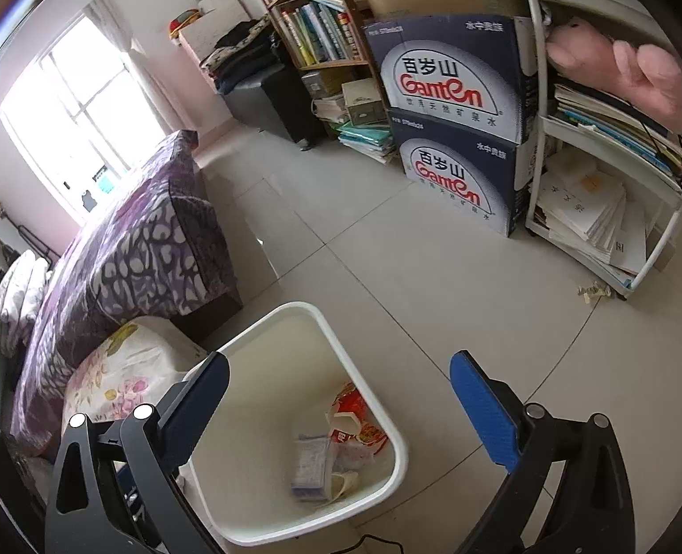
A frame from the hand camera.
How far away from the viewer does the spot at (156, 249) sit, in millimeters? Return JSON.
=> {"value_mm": 441}
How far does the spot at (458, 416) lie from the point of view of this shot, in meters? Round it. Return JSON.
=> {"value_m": 0.38}
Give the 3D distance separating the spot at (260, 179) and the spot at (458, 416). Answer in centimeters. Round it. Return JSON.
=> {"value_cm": 112}
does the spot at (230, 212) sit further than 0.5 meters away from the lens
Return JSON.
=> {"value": true}
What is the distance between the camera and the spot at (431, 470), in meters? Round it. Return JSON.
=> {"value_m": 0.35}
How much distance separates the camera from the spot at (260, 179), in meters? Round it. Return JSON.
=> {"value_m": 1.11}
